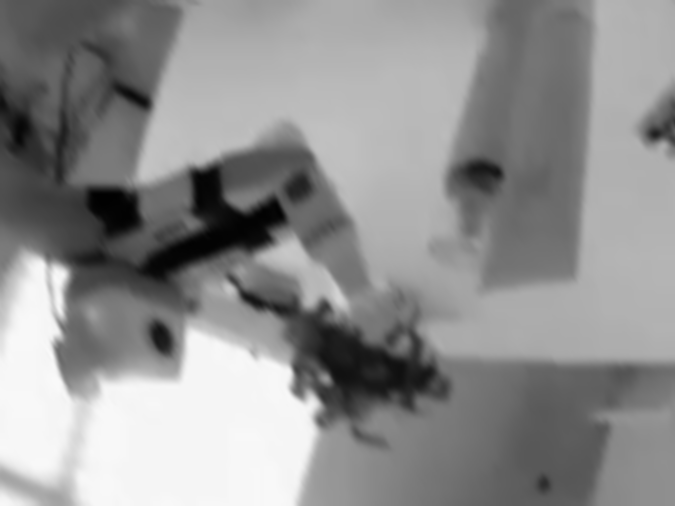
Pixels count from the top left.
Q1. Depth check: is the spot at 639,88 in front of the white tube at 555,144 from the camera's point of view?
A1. No

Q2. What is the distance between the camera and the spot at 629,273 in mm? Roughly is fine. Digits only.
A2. 588

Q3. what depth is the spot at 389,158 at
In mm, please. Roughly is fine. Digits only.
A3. 525

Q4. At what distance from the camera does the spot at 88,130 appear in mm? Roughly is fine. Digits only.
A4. 2120

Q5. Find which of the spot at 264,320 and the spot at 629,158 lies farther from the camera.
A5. spot at 264,320

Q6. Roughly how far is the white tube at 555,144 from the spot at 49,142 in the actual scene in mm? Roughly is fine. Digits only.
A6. 2203

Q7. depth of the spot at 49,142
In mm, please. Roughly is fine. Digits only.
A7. 1864

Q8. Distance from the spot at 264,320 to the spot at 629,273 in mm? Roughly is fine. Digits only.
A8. 2002

